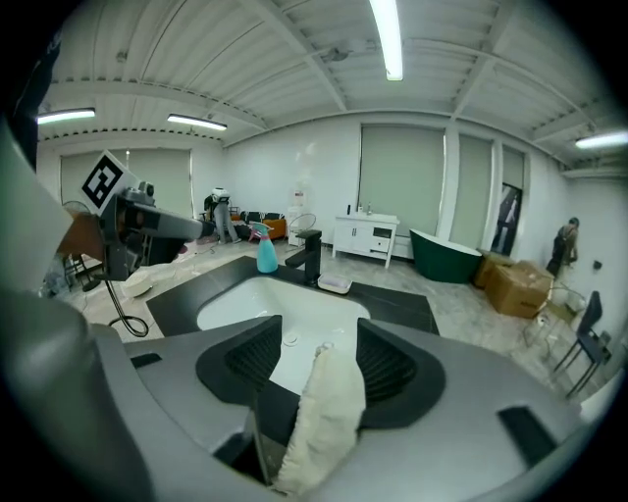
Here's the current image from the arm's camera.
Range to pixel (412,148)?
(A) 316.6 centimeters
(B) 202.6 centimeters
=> B
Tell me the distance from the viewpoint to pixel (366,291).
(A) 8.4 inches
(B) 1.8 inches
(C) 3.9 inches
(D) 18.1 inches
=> D
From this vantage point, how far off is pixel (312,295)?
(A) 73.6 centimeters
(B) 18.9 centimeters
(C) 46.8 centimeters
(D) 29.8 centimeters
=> C
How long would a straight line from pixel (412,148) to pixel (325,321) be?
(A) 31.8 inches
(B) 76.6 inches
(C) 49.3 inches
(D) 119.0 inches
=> D
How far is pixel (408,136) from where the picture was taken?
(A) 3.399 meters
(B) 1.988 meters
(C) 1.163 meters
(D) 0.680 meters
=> B
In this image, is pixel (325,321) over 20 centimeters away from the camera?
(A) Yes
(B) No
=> A
